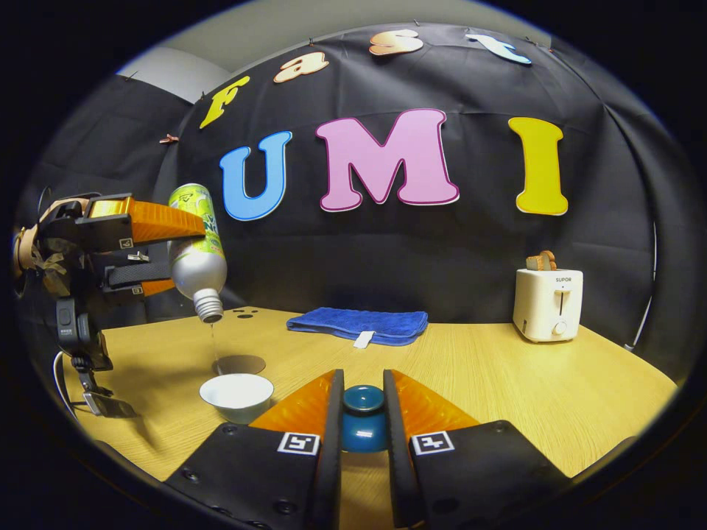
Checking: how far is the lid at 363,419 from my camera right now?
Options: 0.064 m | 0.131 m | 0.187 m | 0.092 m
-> 0.092 m
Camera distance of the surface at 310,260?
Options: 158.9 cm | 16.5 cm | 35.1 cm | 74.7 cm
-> 74.7 cm
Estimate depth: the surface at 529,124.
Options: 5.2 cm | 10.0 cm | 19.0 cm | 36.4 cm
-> 36.4 cm
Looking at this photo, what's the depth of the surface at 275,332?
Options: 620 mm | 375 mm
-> 620 mm
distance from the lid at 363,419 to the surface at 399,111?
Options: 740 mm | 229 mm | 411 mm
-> 740 mm
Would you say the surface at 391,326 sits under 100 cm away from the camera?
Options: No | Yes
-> Yes
